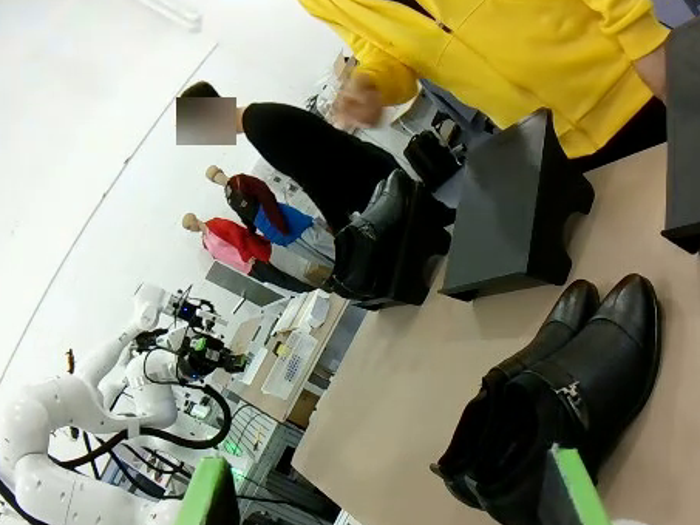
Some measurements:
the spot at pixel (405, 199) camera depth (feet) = 3.6
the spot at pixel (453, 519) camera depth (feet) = 1.9
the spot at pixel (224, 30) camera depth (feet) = 16.2
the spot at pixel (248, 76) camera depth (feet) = 17.1
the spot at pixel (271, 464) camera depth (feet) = 6.7
